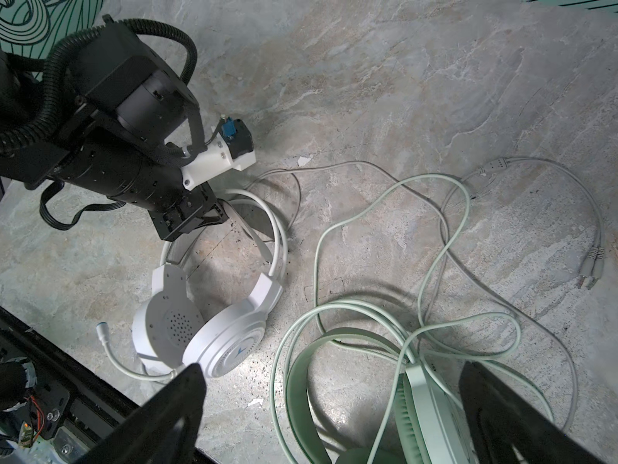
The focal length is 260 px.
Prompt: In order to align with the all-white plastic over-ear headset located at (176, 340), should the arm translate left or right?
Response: Left!

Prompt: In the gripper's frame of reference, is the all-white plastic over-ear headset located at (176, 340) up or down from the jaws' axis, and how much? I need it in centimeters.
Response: It's 17.2cm down.

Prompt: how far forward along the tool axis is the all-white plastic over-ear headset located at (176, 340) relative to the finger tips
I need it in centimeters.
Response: It's 16.8cm.

